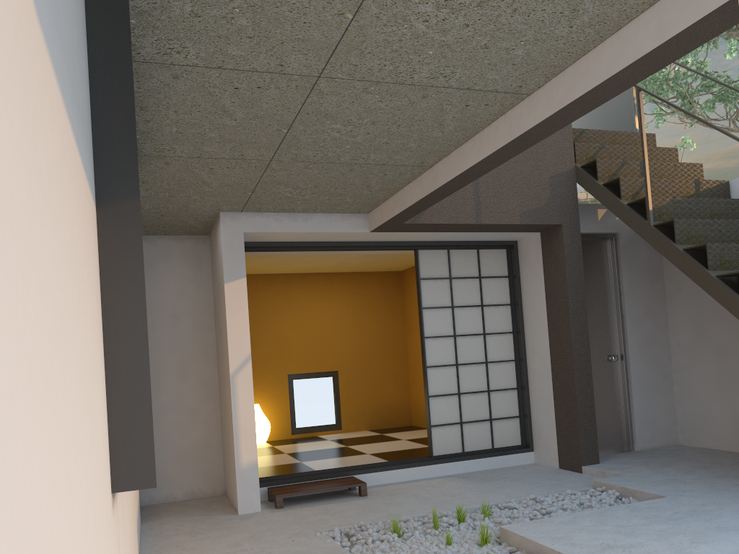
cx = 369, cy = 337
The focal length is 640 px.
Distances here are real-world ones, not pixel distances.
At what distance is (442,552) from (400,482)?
193 centimetres

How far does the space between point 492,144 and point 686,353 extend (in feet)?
11.7

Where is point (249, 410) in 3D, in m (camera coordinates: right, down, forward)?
(-0.87, 0.53, 4.62)

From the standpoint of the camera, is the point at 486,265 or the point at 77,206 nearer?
the point at 77,206

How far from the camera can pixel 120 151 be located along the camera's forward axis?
1.62m

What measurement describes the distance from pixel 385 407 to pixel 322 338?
1.23m

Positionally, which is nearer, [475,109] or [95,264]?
[95,264]

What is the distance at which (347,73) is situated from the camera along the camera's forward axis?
8.33 feet

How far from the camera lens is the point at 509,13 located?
85.6 inches

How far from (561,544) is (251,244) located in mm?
3199

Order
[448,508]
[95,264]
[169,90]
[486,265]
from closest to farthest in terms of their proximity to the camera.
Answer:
[95,264] < [169,90] < [448,508] < [486,265]

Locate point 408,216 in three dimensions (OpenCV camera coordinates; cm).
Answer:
(28, -86, 453)

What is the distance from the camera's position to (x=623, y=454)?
5556 mm

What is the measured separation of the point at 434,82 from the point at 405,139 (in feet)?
2.24

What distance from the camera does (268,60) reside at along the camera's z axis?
239cm

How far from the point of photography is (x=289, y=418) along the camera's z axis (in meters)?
7.91

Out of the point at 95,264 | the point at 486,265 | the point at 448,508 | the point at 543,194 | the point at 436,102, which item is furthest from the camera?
the point at 486,265

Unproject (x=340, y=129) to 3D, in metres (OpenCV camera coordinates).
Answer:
(-0.14, -1.03, 3.15)

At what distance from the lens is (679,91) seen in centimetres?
721

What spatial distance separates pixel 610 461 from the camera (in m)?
5.29

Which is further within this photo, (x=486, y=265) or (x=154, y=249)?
(x=486, y=265)

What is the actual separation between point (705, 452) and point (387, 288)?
4.33 metres

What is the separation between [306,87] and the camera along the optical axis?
265cm
